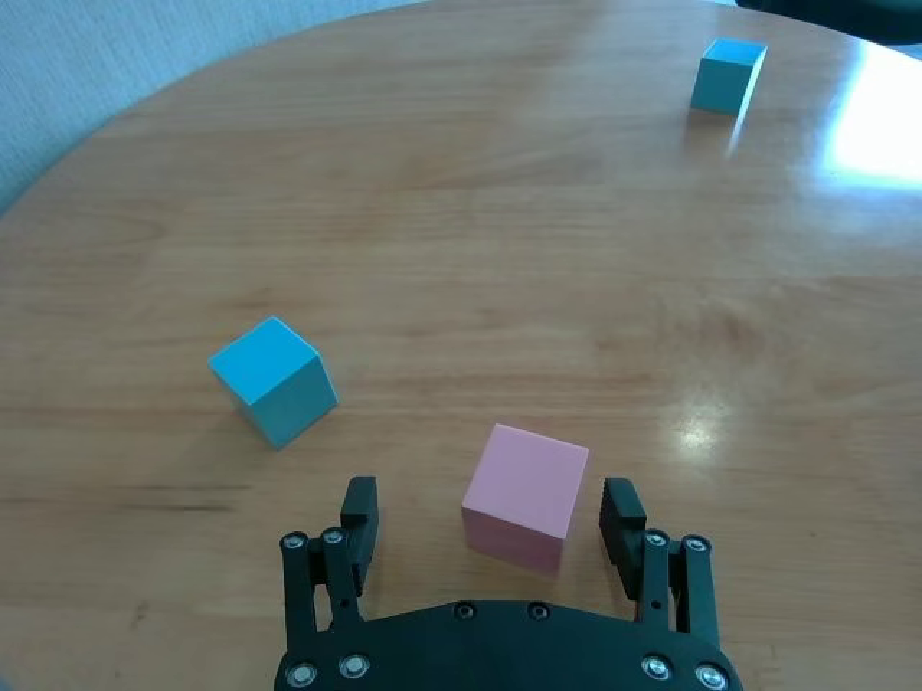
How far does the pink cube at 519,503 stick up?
Its top is 3.2 centimeters up.

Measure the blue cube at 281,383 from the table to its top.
I'd say 3.1 centimeters.

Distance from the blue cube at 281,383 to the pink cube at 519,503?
Approximately 9.2 centimeters.

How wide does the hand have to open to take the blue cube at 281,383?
Close to 3.2 centimeters.

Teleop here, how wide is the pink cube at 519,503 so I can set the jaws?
I'd estimate 2.9 centimeters.

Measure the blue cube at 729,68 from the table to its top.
It's 3.1 centimeters tall.

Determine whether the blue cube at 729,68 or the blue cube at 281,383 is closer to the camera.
Looks like the blue cube at 281,383.

